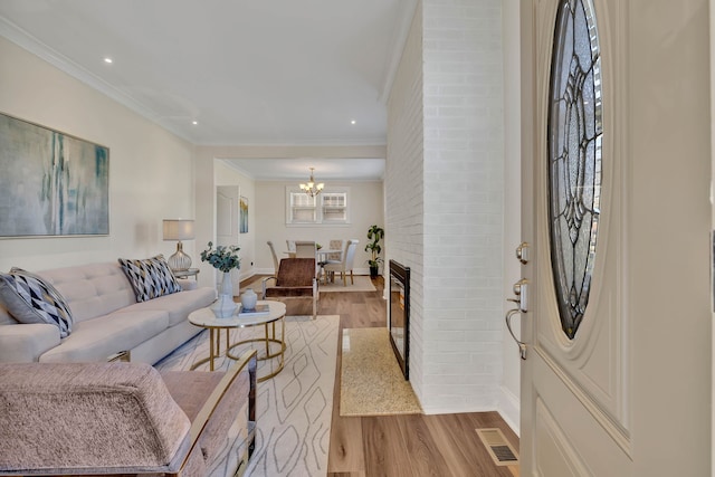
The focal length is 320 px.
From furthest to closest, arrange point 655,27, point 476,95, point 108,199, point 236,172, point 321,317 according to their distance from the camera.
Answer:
point 236,172 > point 321,317 > point 108,199 > point 476,95 > point 655,27

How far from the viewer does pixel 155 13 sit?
7.80 ft

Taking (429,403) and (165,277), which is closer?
(429,403)

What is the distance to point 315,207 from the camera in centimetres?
853

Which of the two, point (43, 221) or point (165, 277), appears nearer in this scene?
point (43, 221)

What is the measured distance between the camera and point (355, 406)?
7.14 feet

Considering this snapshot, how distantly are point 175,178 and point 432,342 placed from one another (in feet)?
15.1

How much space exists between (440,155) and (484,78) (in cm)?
57

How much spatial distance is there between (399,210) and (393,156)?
27.8 inches

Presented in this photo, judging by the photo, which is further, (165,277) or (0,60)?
(165,277)

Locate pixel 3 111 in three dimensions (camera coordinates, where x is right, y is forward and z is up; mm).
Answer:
(-2703, 2434, 973)

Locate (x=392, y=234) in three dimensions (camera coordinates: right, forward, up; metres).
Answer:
(0.38, 3.43, 0.05)

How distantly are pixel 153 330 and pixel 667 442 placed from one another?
314 centimetres

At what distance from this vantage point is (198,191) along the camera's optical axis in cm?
546

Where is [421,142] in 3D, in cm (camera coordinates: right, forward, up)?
(43, 212, 64)

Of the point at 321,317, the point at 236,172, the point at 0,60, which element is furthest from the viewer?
the point at 236,172

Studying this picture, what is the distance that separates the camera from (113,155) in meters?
3.58

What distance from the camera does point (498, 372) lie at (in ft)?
6.93

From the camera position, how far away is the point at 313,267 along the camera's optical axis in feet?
14.9

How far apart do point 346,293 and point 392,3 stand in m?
4.72

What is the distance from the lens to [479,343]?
6.88 ft

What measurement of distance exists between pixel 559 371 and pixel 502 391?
162 centimetres

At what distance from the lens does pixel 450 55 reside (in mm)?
2057
